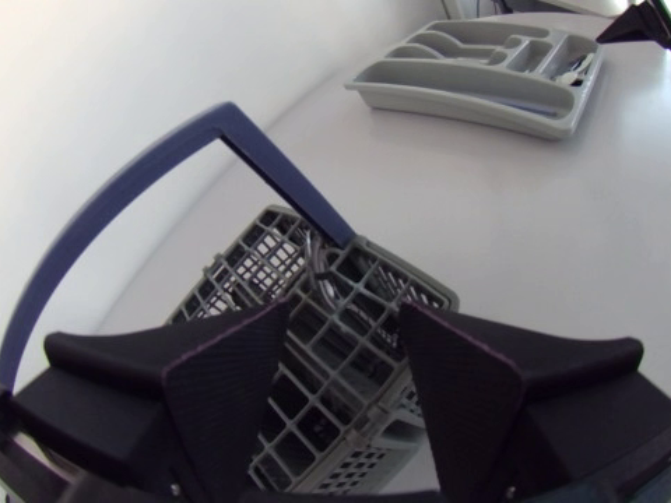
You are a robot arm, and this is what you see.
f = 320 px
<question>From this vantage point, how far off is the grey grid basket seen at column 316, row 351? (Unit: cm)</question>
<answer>12.8</answer>
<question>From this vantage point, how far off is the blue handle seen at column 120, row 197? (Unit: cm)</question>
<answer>8.4</answer>
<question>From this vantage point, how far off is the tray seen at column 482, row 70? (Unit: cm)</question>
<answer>33.4</answer>
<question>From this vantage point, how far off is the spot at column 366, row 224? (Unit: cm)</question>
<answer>33.4</answer>
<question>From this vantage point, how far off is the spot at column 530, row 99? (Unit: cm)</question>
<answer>30.8</answer>
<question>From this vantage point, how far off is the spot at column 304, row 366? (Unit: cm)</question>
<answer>12.6</answer>
